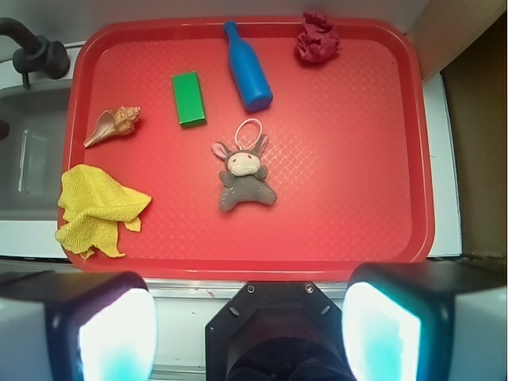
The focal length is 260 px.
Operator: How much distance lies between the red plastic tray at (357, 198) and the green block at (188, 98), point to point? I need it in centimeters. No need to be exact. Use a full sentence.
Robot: The real-world distance between the red plastic tray at (357, 198) and the green block at (188, 98) is approximately 23 cm.
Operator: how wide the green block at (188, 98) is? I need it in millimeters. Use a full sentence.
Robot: The estimated width of the green block at (188, 98) is 30 mm.
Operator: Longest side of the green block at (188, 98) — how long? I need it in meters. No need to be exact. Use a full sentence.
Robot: The overall length of the green block at (188, 98) works out to 0.06 m.
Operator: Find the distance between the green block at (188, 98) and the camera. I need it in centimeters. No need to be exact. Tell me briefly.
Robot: The green block at (188, 98) sits 30 cm from the camera.
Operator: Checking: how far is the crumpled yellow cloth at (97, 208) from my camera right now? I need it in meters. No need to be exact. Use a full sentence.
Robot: The camera sees the crumpled yellow cloth at (97, 208) at a depth of 0.28 m.
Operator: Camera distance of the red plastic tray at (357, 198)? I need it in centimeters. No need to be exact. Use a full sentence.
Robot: The range from the camera to the red plastic tray at (357, 198) is 30 cm.
